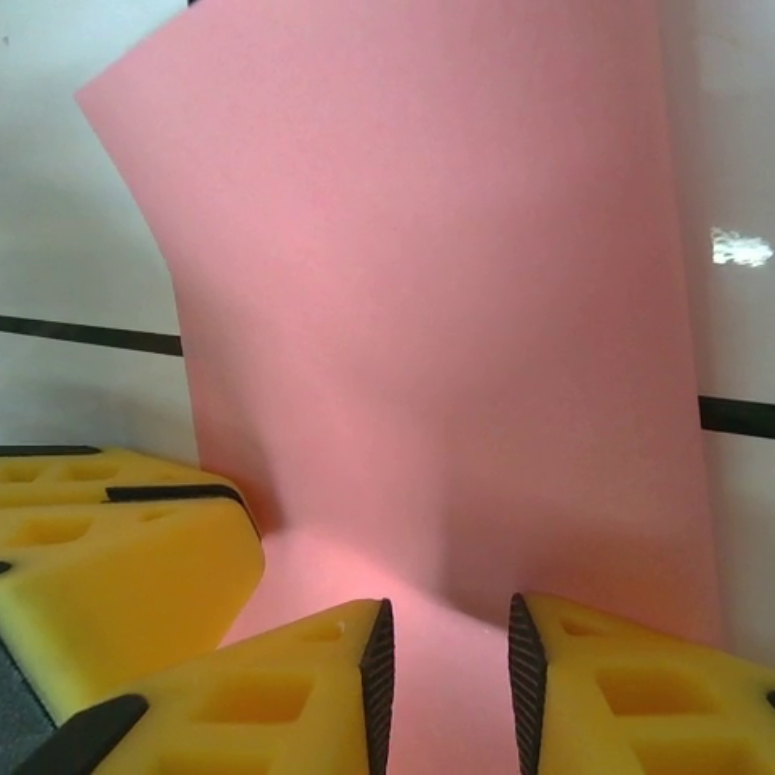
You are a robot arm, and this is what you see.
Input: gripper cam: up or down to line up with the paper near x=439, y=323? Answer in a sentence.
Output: For the jaws to point directly at the paper near x=439, y=323, the camera frame direction is up.
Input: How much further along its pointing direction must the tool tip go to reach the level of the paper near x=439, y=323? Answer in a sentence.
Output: The forward distance from the fingertips along the tool axis to the paper near x=439, y=323 is 0.014 meters.
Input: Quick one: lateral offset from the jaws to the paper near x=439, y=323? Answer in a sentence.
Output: The lateral shift required before the jaws line up with the paper near x=439, y=323 is 0.002 meters to the left.
